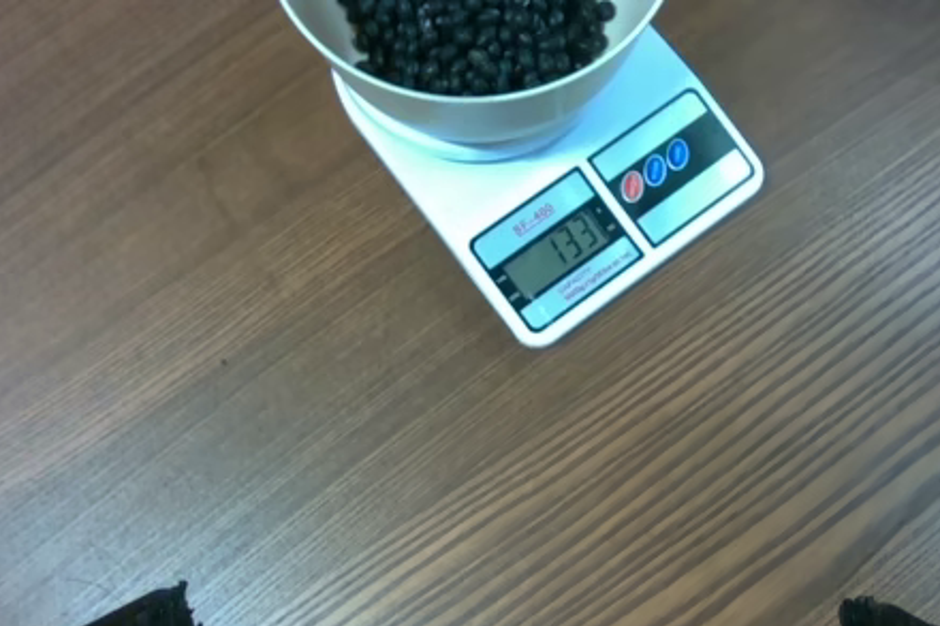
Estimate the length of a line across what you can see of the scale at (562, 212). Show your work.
Real size ≈ 15.0 cm
Opposite edges: (432, 224), (667, 45)
Size in pixels = √((667 − 432)² + (224 − 45)²) = 295 px
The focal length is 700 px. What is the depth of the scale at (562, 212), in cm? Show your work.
Distance from the camera = focal length × real size / size in pixels = 700 × 15.0 / 295 = 35.6 cm
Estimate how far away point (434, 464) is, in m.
0.336
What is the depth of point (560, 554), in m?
0.330
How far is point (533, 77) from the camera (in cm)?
31.3
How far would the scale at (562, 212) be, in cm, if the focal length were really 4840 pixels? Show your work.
Distance from the camera = focal length × real size / size in pixels = 4840 × 15.0 / 295 = 246.1 cm
